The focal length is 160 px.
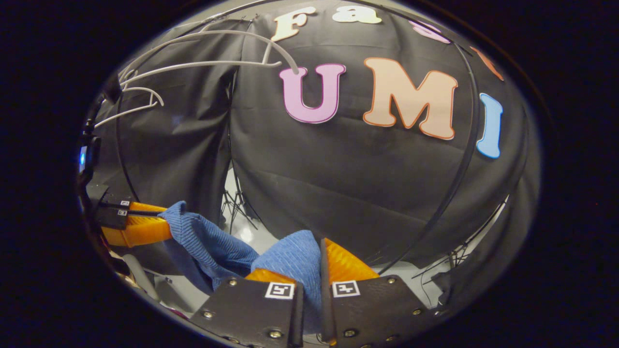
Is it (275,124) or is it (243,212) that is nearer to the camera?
(275,124)

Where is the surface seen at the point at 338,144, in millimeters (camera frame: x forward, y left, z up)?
(556, -106, 141)

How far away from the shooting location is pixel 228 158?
790mm

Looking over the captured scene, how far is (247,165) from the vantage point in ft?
2.557

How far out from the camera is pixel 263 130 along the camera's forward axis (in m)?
0.676

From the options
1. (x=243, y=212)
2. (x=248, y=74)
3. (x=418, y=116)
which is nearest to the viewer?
(x=418, y=116)

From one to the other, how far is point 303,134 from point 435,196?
1.983ft

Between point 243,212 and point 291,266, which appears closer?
point 291,266

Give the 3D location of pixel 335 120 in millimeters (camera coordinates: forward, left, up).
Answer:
(523, -93, 240)

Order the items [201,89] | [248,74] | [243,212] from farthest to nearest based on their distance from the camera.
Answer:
[243,212] > [248,74] > [201,89]

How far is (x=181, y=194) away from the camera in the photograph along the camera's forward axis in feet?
1.840

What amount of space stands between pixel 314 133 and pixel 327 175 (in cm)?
19.9

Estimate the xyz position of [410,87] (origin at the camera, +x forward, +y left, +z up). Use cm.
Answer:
(34.1, -33.1, 34.1)

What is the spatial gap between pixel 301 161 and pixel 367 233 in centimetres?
49.0

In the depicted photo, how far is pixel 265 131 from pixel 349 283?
727 mm

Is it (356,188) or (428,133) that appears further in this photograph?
(356,188)

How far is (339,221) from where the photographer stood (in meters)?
0.687

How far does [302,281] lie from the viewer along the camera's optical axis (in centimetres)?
7.6

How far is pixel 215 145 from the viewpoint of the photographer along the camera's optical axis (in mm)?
687

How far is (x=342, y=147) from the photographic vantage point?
553mm

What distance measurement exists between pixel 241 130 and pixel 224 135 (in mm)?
107

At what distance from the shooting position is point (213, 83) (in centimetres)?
52.9

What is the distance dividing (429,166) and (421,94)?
0.288 meters
